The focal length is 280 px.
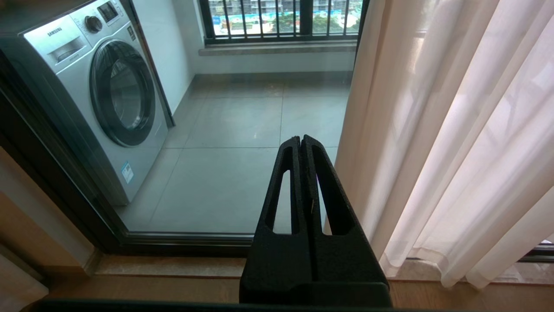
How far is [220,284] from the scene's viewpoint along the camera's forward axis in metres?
0.909

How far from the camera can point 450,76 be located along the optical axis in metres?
0.484

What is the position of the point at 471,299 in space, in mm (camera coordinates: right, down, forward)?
(604, 438, 853)

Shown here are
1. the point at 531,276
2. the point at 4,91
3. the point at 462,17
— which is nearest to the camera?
the point at 462,17

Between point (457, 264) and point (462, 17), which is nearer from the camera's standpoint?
point (462, 17)

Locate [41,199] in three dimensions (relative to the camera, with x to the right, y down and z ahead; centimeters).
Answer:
(-69.7, 11.9, 80.5)

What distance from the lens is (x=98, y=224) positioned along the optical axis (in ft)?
3.063

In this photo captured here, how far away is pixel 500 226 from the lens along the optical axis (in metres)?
0.694

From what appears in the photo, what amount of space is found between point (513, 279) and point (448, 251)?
251 millimetres

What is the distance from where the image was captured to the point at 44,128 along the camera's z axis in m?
0.740

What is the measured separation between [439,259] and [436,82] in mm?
659

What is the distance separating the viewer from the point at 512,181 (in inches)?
24.05

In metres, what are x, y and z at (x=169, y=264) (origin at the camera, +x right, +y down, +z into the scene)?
(-0.385, 0.373, 0.974)

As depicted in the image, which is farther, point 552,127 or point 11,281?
point 11,281

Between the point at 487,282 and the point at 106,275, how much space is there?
124.8 centimetres

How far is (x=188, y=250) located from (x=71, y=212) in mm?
396

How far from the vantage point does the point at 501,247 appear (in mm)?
744

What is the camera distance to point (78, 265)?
0.938 metres

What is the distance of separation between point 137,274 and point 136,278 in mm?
17

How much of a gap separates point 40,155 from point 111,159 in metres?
0.262

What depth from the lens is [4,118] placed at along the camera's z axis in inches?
26.04

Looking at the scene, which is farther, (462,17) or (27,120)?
(27,120)

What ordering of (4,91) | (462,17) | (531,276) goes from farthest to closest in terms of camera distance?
(531,276) → (4,91) → (462,17)
